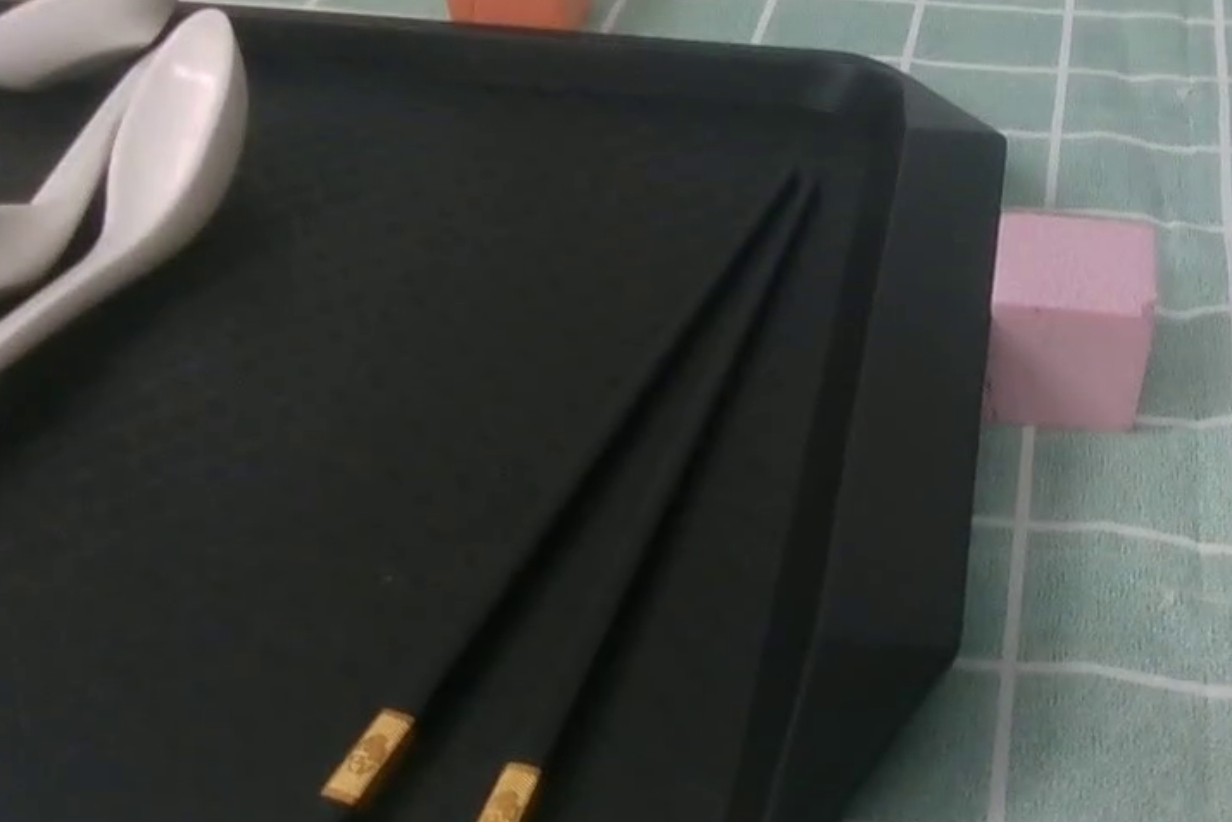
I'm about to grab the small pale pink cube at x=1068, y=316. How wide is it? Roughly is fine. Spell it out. three centimetres
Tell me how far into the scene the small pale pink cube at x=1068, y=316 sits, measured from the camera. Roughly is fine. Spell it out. thirty-one centimetres
